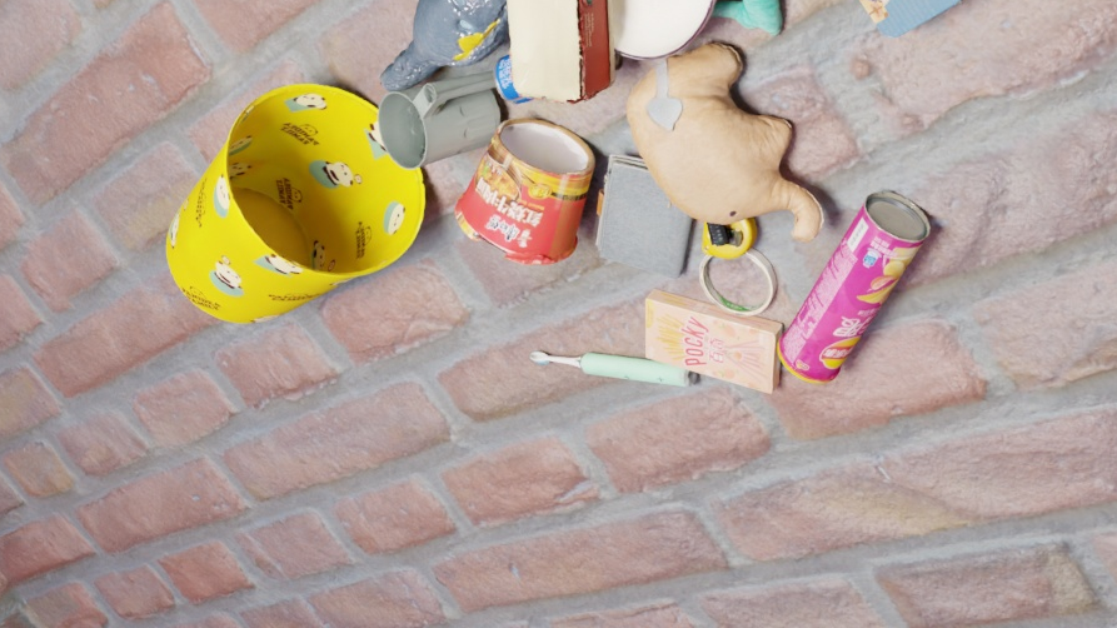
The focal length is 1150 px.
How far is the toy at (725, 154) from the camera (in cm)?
112.2
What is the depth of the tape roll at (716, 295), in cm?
123.4
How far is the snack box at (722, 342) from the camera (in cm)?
128.0
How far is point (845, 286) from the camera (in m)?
1.109
